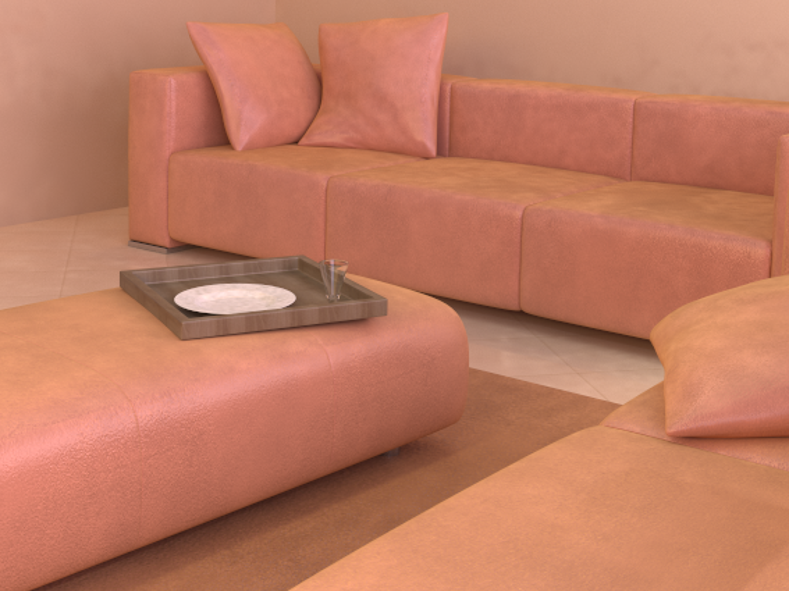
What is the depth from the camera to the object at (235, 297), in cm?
248.0
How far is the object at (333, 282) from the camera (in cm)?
250.1
